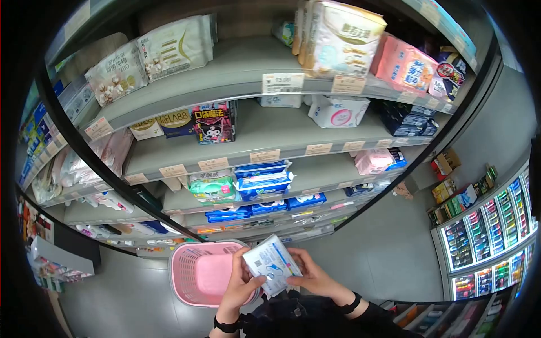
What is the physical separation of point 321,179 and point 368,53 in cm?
39.5

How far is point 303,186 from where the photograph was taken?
1.641ft

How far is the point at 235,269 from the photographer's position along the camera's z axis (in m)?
0.324

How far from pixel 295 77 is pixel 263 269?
0.334 meters

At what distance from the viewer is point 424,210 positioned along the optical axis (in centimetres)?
149.7

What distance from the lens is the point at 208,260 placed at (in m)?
0.806

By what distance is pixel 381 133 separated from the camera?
38.1 cm

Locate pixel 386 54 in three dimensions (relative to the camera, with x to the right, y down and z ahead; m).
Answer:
(0.185, -0.213, 0.200)

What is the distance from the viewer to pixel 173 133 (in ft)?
1.044

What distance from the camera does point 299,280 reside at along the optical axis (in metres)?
0.292

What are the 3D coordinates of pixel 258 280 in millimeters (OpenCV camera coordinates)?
(-43, 204, 294)

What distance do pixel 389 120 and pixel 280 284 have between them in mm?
476

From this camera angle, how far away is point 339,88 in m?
0.214

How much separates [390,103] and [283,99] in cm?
28.0

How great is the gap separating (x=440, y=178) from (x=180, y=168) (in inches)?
109.16

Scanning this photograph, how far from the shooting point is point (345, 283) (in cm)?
142.0

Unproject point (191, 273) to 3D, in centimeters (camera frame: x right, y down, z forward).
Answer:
(-47.1, 51.5, 73.5)

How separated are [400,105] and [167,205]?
706 millimetres
